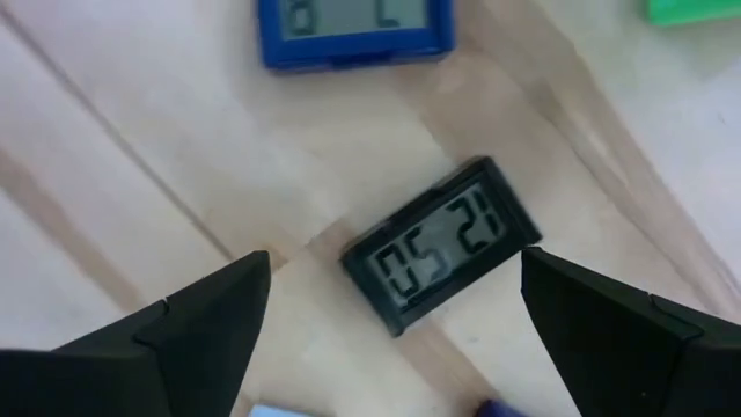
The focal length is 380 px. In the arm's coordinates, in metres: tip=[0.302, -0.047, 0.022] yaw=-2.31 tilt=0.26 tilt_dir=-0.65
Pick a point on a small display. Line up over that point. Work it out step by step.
Small display: pixel (456, 232)
Spot straight below the gripper: (400, 251)
Error right in the picture ≈ 0.019 m
Error up in the picture ≈ 0.007 m
Picture right, in the arm's axes = (cos(yaw), sin(yaw)) = (cos(-2.31), sin(-2.31)) = (-0.674, -0.739)
Picture up, in the arm's axes = (-sin(yaw), cos(yaw)) = (0.739, -0.674)
Move = error right × picture right + error up × picture up = 0.019 × (-0.674, -0.739) + 0.007 × (0.739, -0.674) = (-0.008, -0.019) m
New position = tip + move = (0.302, -0.047) + (-0.008, -0.019) = (0.294, -0.066) m
Distance to move = √((-0.008)² + (-0.019)²) = 0.021 m
Lined up before moving (within 0.02 m)? 0.021 ≥ 0.02, so no
